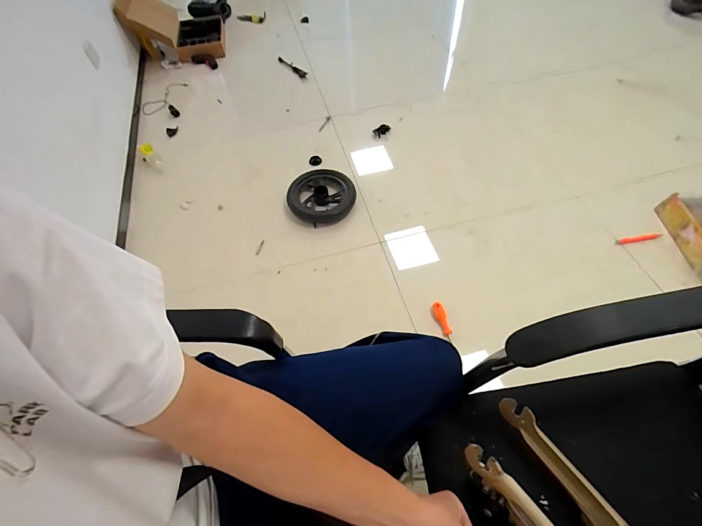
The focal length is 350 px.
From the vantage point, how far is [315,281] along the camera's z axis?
3.875 ft

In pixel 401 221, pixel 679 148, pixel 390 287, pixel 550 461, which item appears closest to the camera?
pixel 550 461

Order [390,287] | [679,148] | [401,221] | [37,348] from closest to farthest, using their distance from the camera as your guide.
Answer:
[37,348]
[390,287]
[401,221]
[679,148]

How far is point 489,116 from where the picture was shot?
5.141 feet

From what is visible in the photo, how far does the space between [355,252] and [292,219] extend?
29.8 cm

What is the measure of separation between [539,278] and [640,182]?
653 millimetres

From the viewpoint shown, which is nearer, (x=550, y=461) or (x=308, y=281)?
(x=550, y=461)

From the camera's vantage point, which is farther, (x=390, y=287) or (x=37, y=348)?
(x=390, y=287)

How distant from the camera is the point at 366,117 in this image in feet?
5.543

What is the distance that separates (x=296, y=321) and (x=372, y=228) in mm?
452

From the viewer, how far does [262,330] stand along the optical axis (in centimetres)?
43.2

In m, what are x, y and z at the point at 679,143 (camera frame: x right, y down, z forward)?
(1.526, -0.557, 1.617)

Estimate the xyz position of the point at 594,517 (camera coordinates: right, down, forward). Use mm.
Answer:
(309, 324, 442)

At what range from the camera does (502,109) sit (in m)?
1.630

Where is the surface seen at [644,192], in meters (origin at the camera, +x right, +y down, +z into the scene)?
(1.148, -0.275, 1.364)

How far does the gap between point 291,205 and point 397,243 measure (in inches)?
17.09

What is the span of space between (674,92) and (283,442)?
2.522m

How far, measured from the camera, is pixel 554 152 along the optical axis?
162.5 cm

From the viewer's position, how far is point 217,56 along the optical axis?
201.2 cm

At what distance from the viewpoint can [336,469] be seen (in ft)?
1.101

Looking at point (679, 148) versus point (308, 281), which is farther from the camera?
point (679, 148)

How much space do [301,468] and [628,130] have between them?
2.187m

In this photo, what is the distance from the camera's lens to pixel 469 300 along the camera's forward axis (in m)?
1.282
